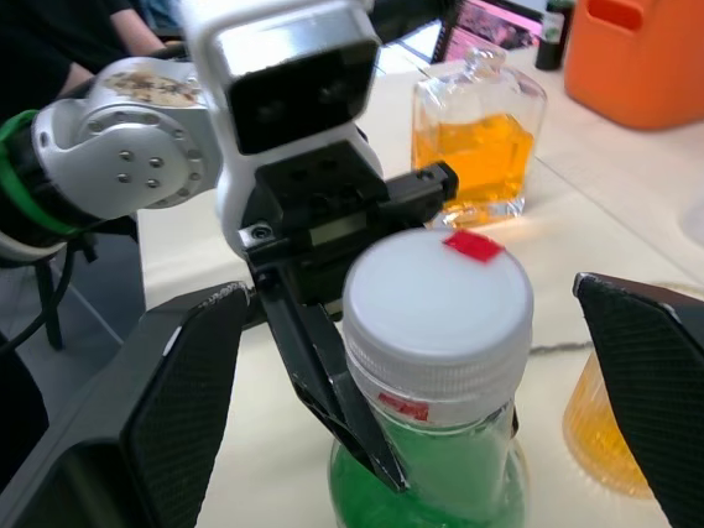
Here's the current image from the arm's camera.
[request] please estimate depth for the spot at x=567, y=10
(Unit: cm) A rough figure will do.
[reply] Roughly 63 centimetres.
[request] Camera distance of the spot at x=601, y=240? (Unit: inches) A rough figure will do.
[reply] Roughly 16 inches.
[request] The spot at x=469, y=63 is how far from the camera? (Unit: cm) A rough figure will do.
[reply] Roughly 36 centimetres.
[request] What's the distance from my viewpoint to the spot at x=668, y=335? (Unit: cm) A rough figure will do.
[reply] Roughly 7 centimetres.
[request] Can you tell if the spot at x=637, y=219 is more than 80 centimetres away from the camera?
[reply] No.
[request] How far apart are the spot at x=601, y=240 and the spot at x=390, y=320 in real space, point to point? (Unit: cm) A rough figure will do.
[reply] Roughly 39 centimetres.
